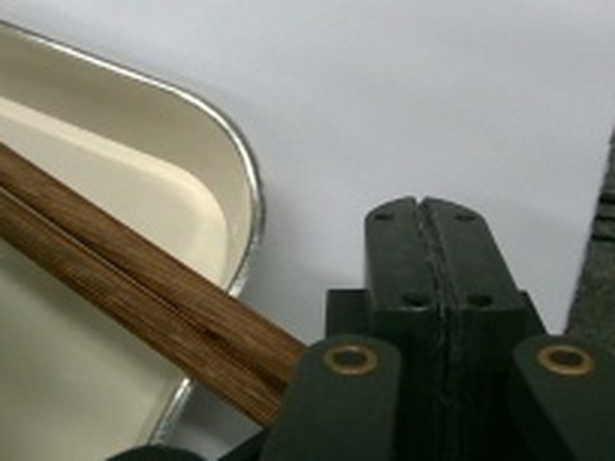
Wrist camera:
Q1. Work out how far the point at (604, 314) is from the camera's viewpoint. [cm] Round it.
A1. 76 centimetres

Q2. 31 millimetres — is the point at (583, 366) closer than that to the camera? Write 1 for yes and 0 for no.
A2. 0

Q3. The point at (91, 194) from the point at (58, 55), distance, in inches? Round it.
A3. 1 inch

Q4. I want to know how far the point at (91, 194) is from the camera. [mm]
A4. 137 millimetres

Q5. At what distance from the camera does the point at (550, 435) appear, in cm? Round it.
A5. 6 centimetres

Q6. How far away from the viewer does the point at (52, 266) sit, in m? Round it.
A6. 0.10 metres

